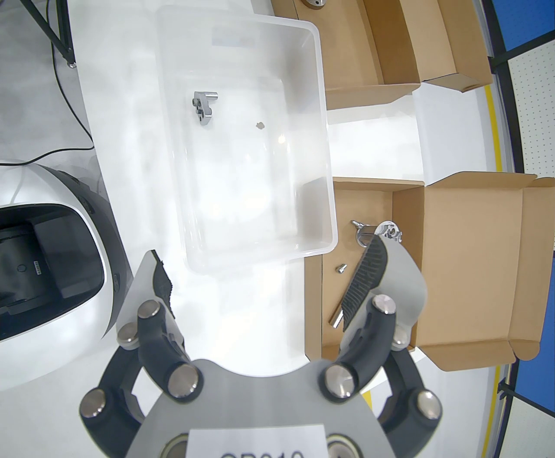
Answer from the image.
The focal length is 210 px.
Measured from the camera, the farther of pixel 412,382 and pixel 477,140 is pixel 477,140.
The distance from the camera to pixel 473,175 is 13.0 inches.
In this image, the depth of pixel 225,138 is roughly 12.8 inches.
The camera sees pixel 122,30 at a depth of 10.7 inches.
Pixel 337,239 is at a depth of 11.2 inches.
